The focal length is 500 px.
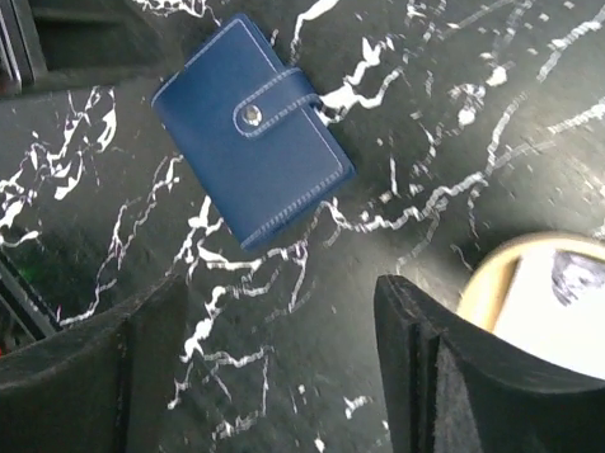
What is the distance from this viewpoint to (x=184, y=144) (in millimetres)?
275

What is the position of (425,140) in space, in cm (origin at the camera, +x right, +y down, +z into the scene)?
(6.0, -4.2, 24.4)

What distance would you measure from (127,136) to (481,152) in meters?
0.210

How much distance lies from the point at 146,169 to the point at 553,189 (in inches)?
8.96

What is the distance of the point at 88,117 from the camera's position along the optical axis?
0.323m

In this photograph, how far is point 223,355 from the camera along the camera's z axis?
30.4 centimetres

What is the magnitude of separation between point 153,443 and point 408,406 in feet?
0.185

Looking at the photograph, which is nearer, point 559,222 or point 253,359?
point 559,222

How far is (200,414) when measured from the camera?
0.316 m

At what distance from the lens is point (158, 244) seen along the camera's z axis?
31.3 cm

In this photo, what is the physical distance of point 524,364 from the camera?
3.04 inches

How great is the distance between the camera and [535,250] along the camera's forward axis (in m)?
0.217

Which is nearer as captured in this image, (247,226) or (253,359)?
(247,226)

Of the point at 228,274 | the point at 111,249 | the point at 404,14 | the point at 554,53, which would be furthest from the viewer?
the point at 111,249

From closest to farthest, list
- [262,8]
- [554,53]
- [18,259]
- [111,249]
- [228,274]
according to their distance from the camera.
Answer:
[554,53], [262,8], [228,274], [111,249], [18,259]

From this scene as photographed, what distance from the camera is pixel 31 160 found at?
0.348m

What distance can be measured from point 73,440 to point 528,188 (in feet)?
0.703

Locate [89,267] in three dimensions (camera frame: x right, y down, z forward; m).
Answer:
(-0.144, 0.027, 0.338)

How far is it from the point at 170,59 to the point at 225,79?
0.120ft

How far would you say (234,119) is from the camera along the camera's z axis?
258mm

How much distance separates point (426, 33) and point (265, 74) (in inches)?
3.19

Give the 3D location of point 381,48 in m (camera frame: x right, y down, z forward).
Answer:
(0.039, -0.088, 0.247)

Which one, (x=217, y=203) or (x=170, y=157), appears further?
(x=170, y=157)
